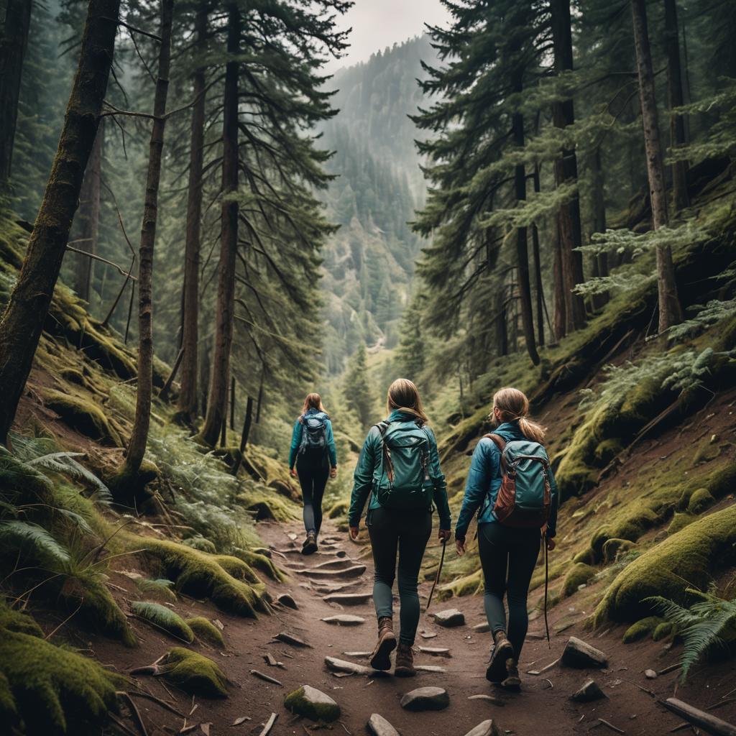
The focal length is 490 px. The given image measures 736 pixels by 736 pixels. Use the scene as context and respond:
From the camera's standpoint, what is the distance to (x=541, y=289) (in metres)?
15.2

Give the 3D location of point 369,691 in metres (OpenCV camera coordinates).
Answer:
(0.01, 2.43, 3.71)

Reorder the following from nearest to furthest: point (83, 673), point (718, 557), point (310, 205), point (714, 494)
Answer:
1. point (83, 673)
2. point (718, 557)
3. point (714, 494)
4. point (310, 205)

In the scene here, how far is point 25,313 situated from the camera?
3799 millimetres

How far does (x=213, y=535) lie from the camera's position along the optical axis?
632cm

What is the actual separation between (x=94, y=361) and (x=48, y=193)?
6.11 meters

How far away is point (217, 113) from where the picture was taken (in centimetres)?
1345

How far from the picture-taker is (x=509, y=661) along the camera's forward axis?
12.4ft

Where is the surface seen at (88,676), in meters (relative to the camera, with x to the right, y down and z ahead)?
(-1.30, 1.43, 2.29)

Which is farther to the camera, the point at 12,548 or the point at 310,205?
the point at 310,205

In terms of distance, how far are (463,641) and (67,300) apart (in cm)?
916

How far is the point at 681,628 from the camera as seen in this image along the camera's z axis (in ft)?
11.2

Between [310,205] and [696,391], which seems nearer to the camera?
[696,391]

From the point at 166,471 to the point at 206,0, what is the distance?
11646 mm

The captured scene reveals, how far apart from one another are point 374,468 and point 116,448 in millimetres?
3782

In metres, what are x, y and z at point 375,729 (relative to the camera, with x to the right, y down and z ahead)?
(0.05, 2.23, 3.04)

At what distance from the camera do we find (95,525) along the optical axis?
3842mm

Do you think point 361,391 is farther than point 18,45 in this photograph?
Yes

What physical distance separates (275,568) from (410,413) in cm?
391

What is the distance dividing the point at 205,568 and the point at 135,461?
4.93ft

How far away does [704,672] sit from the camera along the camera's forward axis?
2.97 meters

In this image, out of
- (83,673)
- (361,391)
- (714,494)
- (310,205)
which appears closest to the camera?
(83,673)

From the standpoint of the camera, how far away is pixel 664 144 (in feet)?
70.6
